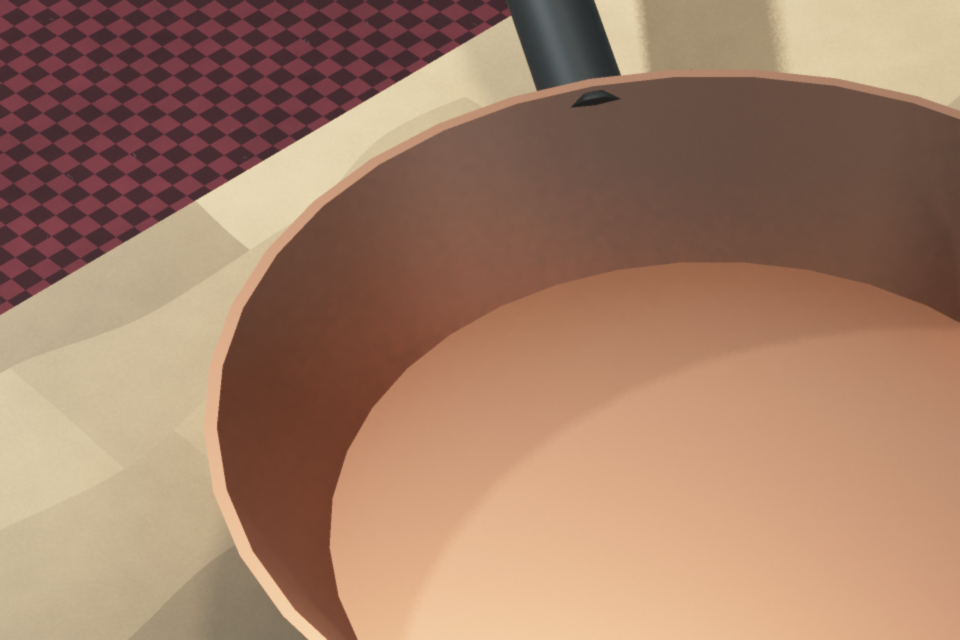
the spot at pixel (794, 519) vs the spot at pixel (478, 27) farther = The spot at pixel (478, 27)
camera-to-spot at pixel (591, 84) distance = 958 mm
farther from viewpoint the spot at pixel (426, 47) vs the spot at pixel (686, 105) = The spot at pixel (426, 47)
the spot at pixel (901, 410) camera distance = 928 mm
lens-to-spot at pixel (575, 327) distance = 952 mm
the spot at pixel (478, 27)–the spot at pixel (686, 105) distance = 1205 mm
